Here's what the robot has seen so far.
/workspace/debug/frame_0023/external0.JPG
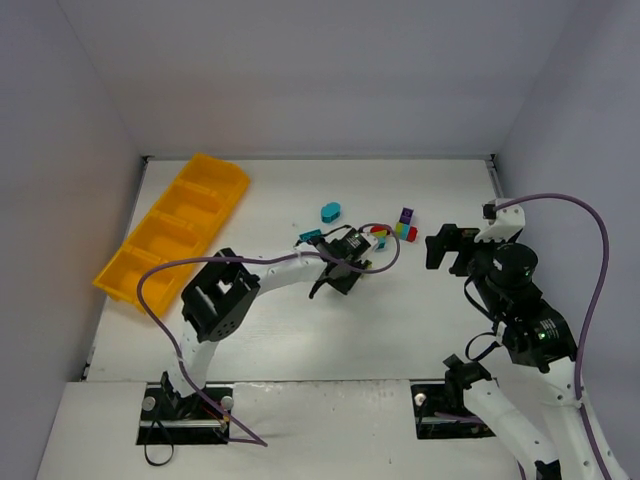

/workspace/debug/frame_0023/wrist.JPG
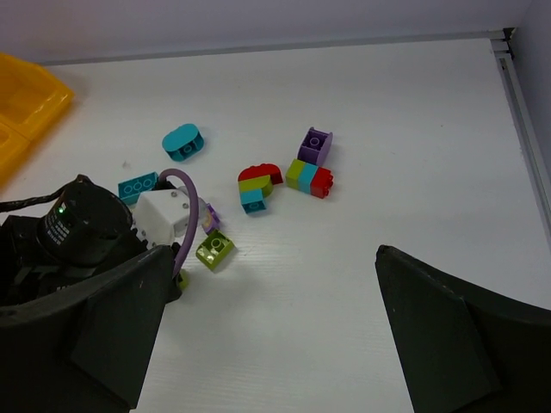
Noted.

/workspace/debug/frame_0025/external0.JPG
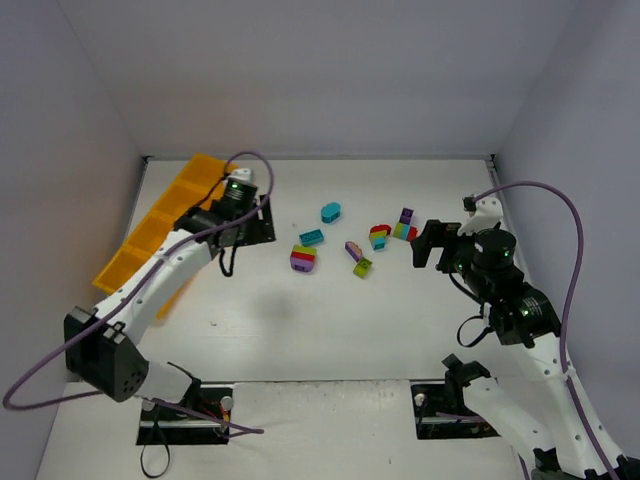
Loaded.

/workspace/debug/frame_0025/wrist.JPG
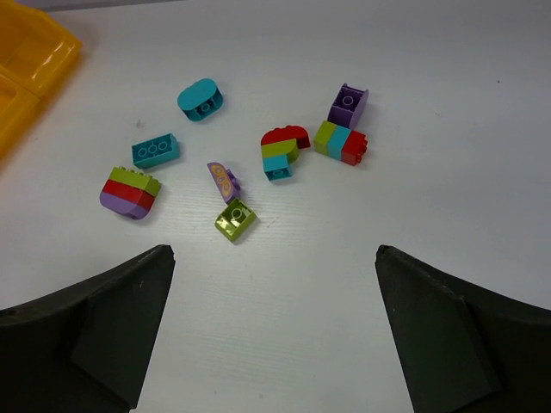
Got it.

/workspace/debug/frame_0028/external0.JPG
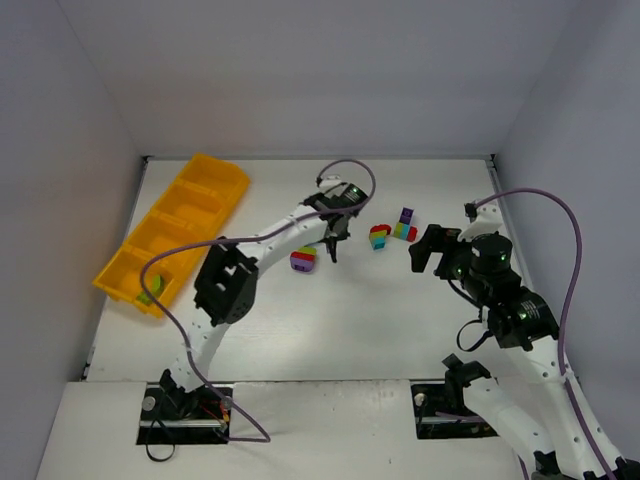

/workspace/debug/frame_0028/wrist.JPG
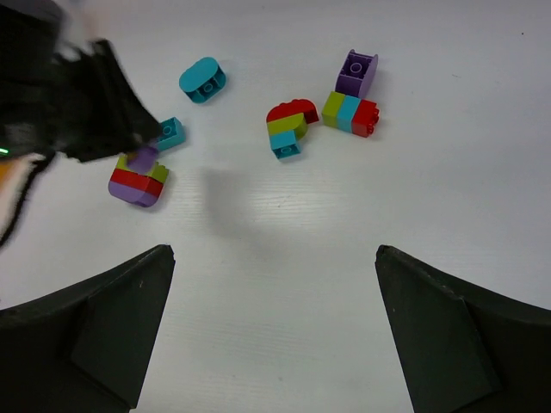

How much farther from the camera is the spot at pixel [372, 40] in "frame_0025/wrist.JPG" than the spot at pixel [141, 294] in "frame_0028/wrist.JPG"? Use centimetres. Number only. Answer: 37.8
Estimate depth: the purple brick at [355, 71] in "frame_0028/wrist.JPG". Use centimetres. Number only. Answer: 41.3
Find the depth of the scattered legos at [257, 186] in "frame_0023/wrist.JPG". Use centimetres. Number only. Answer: 47.8
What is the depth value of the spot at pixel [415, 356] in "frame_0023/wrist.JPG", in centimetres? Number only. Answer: 10.7
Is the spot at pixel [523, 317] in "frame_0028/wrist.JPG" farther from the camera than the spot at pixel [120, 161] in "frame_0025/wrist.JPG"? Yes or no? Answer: no
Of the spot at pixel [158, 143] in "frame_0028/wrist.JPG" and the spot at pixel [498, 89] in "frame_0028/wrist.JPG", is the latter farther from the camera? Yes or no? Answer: no
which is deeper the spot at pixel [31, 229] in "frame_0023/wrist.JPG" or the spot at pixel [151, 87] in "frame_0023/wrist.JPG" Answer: spot at pixel [151, 87] in "frame_0023/wrist.JPG"
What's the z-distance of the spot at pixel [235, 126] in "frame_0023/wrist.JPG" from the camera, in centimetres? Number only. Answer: 57.2
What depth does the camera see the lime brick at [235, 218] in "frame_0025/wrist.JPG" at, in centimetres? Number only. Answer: 42.5
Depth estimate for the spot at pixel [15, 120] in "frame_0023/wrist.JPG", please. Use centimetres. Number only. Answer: 66.0
